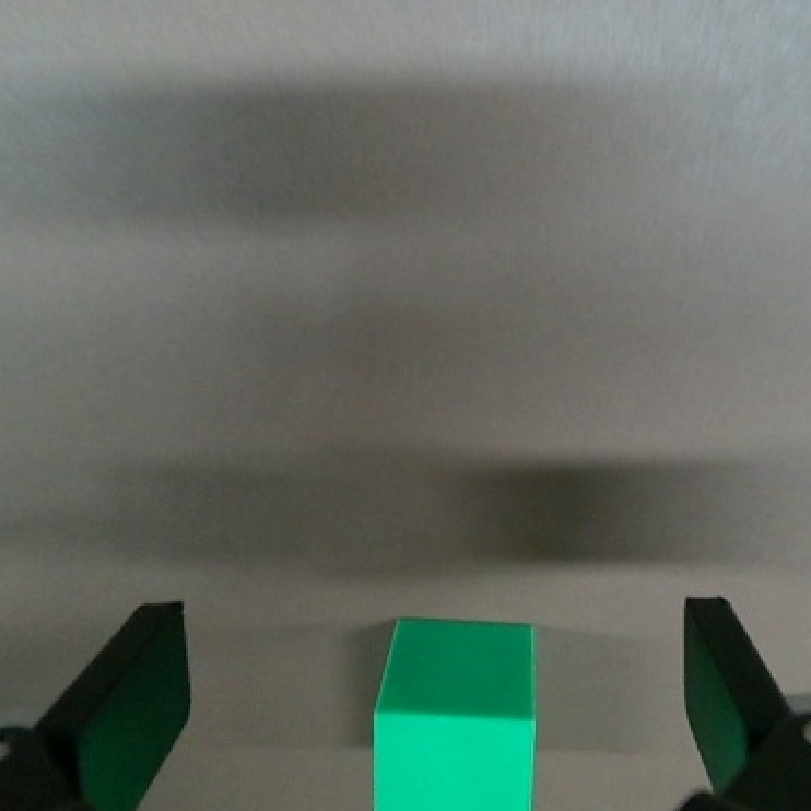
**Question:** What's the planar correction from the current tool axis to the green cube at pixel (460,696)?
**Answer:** 0.4 cm right and 2.8 cm down.

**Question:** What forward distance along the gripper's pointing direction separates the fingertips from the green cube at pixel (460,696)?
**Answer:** About 1.8 cm.

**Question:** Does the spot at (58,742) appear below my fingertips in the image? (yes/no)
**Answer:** Yes.

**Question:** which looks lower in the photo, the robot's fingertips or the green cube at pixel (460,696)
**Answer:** The green cube at pixel (460,696).

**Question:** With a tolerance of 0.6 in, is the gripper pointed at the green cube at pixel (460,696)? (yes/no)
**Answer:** No

